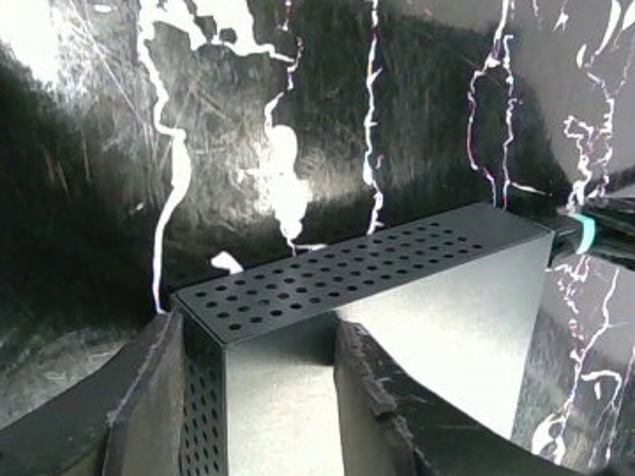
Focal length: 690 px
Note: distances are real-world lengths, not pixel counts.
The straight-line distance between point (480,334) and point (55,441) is 12.7 centimeters.
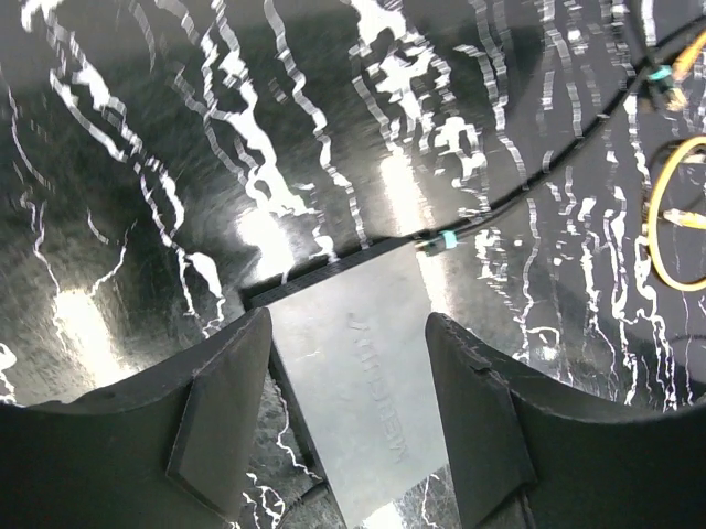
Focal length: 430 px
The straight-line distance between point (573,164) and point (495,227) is 9.3 centimeters.
